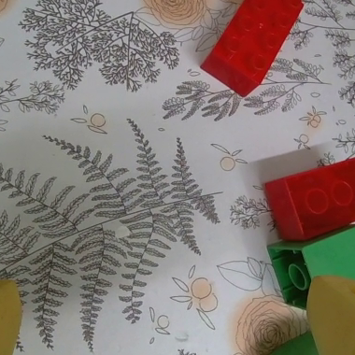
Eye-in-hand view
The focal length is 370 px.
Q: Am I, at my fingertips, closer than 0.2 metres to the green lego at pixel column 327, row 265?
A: yes
